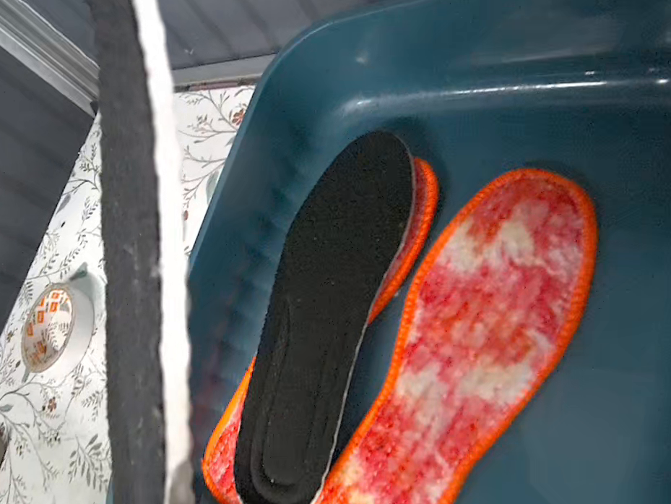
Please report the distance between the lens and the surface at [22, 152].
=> approximately 56.9 cm
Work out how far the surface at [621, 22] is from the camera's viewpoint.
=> approximately 27.7 cm
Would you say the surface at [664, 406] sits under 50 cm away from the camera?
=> yep
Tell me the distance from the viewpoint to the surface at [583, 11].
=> approximately 27.7 cm
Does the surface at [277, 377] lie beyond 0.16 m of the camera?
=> yep
